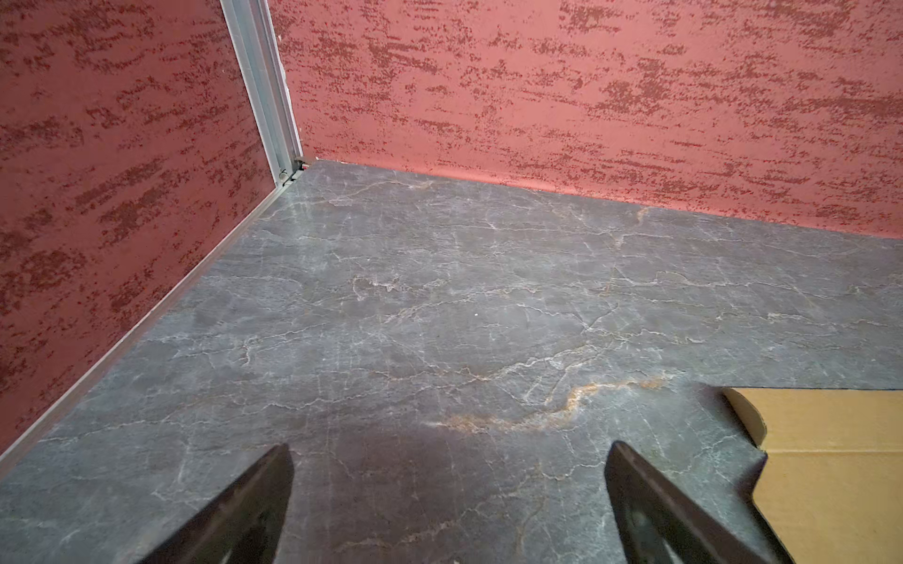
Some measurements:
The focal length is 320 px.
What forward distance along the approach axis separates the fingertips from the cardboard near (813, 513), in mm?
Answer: 40 mm.
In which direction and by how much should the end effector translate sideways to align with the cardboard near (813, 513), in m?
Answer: 0.206 m right.
